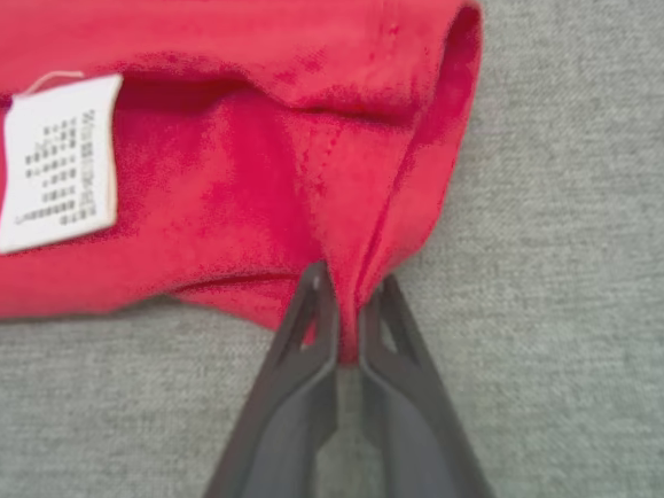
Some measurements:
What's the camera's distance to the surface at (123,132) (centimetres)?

11.6 centimetres

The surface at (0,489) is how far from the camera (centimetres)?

10.0 centimetres

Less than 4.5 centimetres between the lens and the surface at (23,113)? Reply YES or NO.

NO

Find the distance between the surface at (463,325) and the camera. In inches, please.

3.9 inches

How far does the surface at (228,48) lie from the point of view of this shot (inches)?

4.2 inches

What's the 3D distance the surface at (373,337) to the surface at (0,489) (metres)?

0.073 metres

